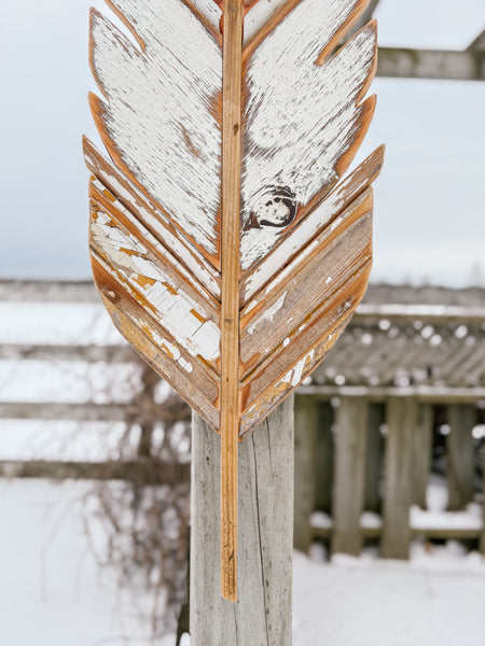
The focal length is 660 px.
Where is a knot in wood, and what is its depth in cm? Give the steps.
Pixel: (275, 206)
Edges: (253, 210), (295, 202)
Apparent span = √((295 − 253)² + (210 − 202)²) = 43 px
Actual span ≈ 3.7 cm
Distance from the camera = focal length × actual span ÷ apparent span = 660 × 3.7 ÷ 43 = 56.8 cm
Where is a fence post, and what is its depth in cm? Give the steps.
Pixel: (399, 477)
Edges: (395, 557), (401, 397)
Apparent span = √((401 − 395)² + (557 − 397)²) = 160 px
Actual span ≈ 43.8 cm
Distance from the camera = focal length × actual span ÷ apparent span = 660 × 43.8 ÷ 160 = 180.7 cm
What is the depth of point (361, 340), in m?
1.75
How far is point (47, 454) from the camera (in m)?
1.80
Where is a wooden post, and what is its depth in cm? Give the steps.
Pixel: (253, 536)
Edges: (238, 644), (290, 396)
Apparent span = √((290 − 238)² + (644 − 396)²) = 253 px
Actual span ≈ 24.8 cm
Distance from the camera = focal length × actual span ÷ apparent span = 660 × 24.8 ÷ 253 = 64.7 cm
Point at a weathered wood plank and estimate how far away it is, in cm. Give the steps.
Pixel: (305, 285)
Edges: (243, 374), (370, 191)
Apparent span = √((370 − 243)² + (374 − 191)²) = 223 px
Actual span ≈ 20.1 cm
Distance from the camera = focal length × actual span ÷ apparent span = 660 × 20.1 ÷ 223 = 59.5 cm
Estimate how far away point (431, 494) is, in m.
1.92
